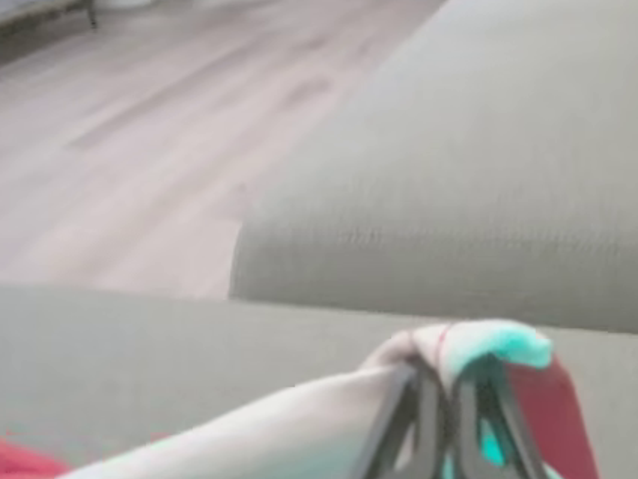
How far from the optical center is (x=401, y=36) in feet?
8.38

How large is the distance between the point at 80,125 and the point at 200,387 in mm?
1845

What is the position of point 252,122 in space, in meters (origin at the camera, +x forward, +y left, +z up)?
(1.946, 0.160, 0.288)

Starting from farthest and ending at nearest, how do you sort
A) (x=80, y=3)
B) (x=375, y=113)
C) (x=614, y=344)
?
(x=80, y=3)
(x=375, y=113)
(x=614, y=344)

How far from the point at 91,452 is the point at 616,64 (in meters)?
0.70

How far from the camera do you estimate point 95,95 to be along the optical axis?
2329mm

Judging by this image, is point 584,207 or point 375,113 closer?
point 584,207

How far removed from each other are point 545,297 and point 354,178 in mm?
204

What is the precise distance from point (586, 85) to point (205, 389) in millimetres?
553

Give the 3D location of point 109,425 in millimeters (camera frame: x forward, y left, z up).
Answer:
(361, 97, -88)

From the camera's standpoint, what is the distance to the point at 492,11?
1.11 meters

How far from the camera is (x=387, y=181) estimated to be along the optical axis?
65.0 cm

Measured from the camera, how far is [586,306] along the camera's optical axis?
54.5 centimetres

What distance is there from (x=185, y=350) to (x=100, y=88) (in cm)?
213.9

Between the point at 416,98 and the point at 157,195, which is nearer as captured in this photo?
the point at 416,98

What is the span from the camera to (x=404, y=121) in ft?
2.44

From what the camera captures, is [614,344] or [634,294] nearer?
[614,344]

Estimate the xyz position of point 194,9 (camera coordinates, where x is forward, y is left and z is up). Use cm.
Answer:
(333.6, 50.2, 95.2)

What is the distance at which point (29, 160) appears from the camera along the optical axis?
1906mm

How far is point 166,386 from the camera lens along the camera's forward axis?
1.273 feet

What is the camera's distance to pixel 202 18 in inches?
124.01

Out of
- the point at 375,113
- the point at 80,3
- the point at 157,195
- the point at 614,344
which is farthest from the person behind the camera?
the point at 80,3

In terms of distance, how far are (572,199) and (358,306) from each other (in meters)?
0.20
